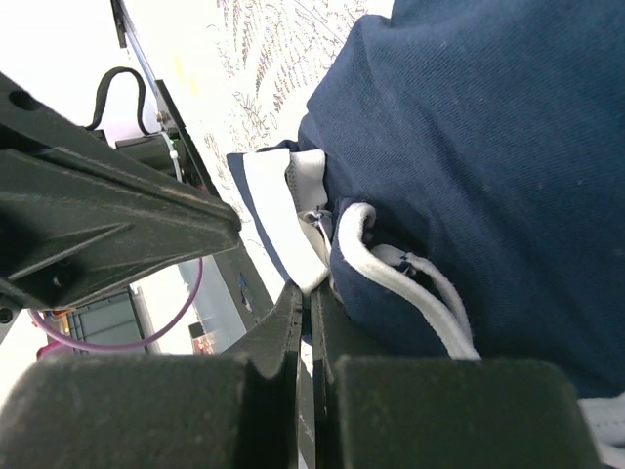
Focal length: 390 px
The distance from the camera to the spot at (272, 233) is 13.3 centimeters.
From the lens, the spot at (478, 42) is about 7.2 centimeters away.
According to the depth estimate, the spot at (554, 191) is 7.0 centimeters from the camera.
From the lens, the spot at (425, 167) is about 9.0 centimeters away.
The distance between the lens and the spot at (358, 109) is 10.7 centimeters.
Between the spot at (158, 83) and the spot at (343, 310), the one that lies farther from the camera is the spot at (158, 83).
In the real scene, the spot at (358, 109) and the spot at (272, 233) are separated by 5.0 centimeters, point to point.
